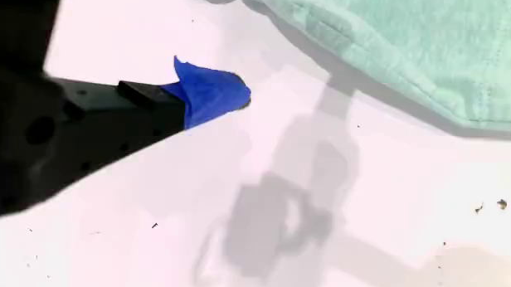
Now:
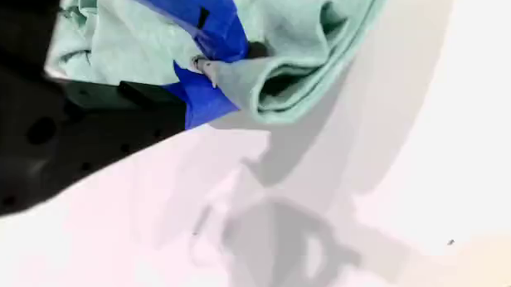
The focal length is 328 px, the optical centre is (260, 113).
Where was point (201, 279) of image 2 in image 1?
[330, 218]
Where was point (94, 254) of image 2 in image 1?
[182, 169]
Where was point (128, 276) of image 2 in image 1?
[225, 199]
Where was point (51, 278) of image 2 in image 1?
[121, 186]
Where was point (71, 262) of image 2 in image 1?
[150, 173]
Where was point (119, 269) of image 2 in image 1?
[215, 190]
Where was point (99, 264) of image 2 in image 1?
[187, 180]
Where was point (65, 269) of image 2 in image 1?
[141, 180]
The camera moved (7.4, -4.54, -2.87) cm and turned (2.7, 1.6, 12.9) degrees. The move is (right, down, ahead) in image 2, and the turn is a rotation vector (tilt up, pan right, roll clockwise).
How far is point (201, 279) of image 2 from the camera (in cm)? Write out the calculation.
Match in image 1: (330, 218)
Lens distortion: small
Without the rotation = (330, 218) rotated by (-2.7, -1.6, -12.9) degrees = (345, 217)
Shift in x = 345 − 201 = 144 px
Pixels from centre = 345 − 260 = 85 px
Depth = (focal length × move right − pixels from centre × move ahead) ÷ shift = (328 × 7.4 − 85 × (-2.87)) ÷ 144 = (2427.2 − (-243.95)) ÷ 144 = 2671.15 ÷ 144 = 18.5 cm
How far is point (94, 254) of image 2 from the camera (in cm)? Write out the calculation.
Match in image 1: (182, 169)
Lens distortion: small
Without the rotation = (182, 169) rotated by (-2.7, -1.6, -12.9) degrees = (188, 203)
Shift in x = 188 − 94 = 94 px
Pixels from centre = 188 − 260 = -72 px
Depth = (focal length × move right − pixels from centre × move ahead) ÷ shift = (328 × 7.4 − (-72) × (-2.87)) ÷ 94 = (2427.2 − 206.64) ÷ 94 = 2220.56 ÷ 94 = 23.6 cm
